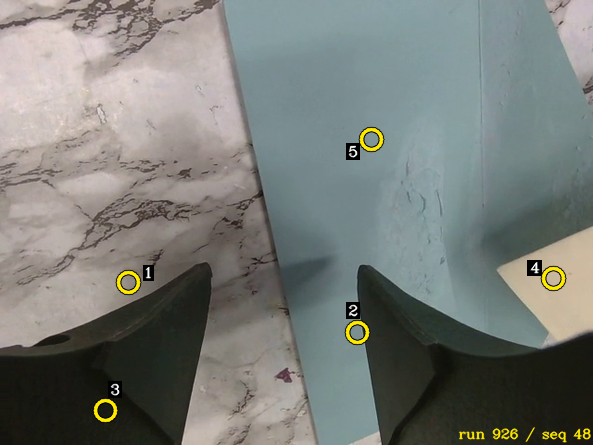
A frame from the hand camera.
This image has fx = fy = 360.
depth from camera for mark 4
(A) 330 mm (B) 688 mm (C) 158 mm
C
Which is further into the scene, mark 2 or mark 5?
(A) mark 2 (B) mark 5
A
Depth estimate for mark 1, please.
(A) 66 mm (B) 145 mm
B
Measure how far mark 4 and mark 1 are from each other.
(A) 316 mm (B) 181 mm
B
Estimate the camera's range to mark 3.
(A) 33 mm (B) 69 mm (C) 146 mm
B
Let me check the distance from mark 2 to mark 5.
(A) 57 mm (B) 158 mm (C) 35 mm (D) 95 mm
D
